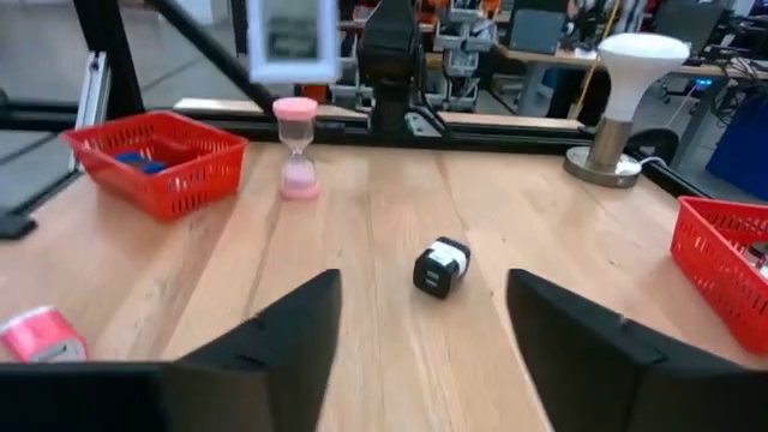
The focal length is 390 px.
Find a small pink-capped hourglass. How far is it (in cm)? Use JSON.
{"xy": [294, 109], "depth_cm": 37.9}
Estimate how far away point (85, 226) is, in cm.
35.4
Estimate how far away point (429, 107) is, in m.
0.583
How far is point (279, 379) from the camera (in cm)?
6.2
